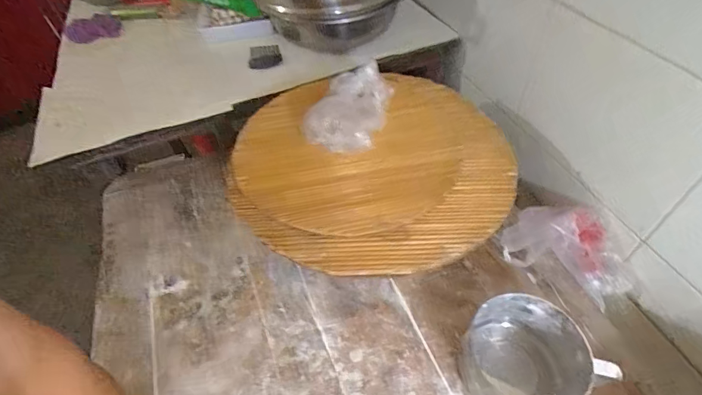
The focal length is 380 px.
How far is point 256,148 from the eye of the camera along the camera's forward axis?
2.025 ft

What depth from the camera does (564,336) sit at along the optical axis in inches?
19.75

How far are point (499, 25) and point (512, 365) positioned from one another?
71.2 cm

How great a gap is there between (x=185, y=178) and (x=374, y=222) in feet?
1.564

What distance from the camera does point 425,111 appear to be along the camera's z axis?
0.666m

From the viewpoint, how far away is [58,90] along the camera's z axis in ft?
2.714

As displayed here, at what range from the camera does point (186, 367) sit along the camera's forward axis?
567 millimetres

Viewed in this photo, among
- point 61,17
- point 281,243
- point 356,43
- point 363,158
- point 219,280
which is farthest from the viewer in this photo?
point 61,17

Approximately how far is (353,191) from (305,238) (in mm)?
97

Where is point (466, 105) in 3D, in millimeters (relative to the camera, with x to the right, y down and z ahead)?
(214, -169, 707)

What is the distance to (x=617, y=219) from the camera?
25.06 inches

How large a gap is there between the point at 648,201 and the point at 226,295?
0.692 m

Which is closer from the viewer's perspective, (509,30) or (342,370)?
(342,370)

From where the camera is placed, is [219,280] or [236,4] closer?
[219,280]

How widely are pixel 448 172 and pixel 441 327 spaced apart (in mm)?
239

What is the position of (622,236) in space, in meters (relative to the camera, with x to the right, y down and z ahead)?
(0.450, 0.065, 0.635)

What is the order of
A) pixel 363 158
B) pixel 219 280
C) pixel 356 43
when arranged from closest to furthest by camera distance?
pixel 363 158 → pixel 219 280 → pixel 356 43

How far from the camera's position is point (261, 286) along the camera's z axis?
638 millimetres

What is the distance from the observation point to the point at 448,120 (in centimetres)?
65.4

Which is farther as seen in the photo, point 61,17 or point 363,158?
point 61,17

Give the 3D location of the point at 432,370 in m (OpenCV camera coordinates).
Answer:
(0.115, 0.244, 0.540)

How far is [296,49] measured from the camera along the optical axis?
35.41 inches

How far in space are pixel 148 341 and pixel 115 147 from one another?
373mm
